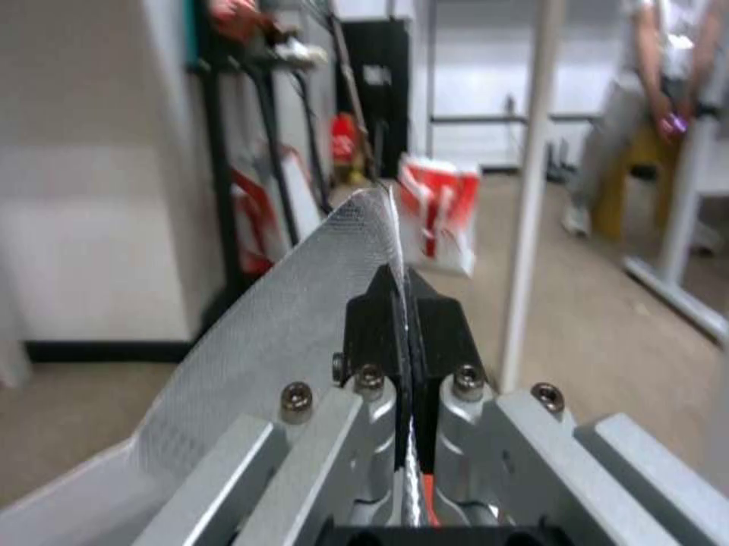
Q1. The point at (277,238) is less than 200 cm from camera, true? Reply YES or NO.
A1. YES.

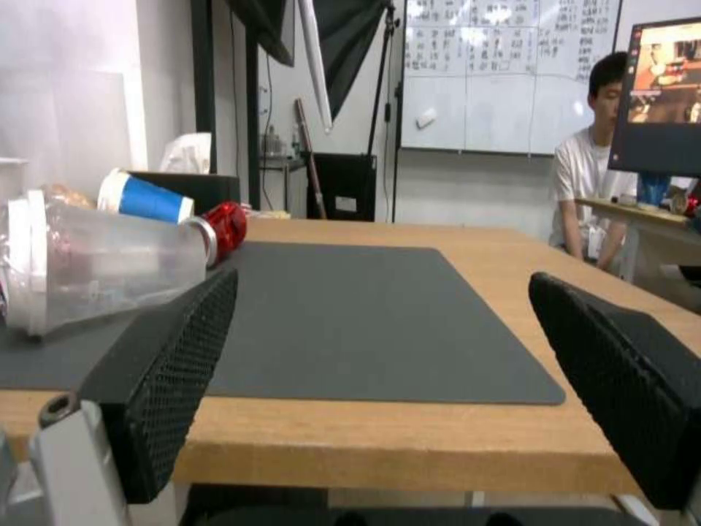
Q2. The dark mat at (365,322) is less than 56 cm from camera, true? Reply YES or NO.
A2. YES.

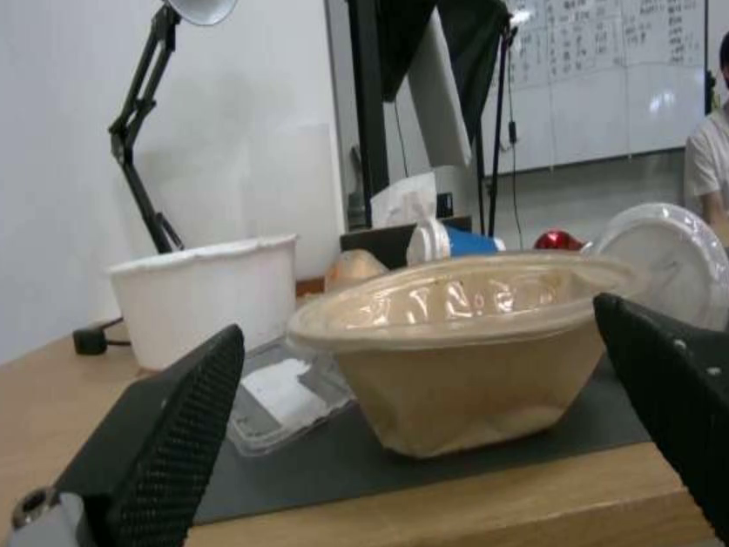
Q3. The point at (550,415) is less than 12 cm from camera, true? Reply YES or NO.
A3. NO.

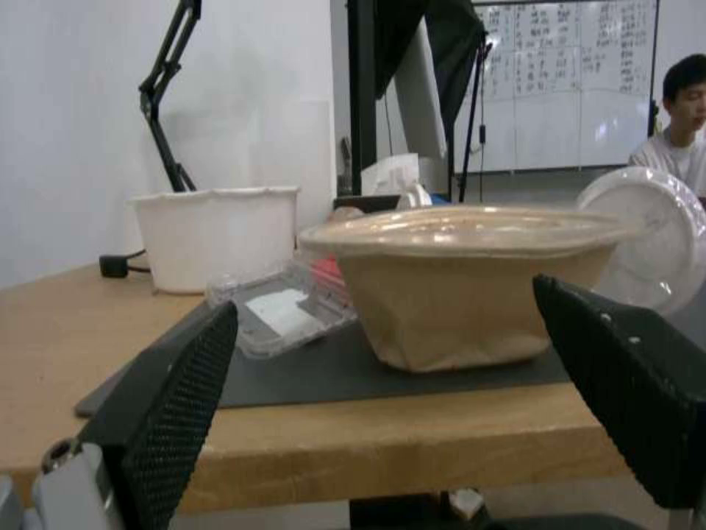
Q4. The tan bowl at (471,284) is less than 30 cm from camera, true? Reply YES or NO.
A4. YES.

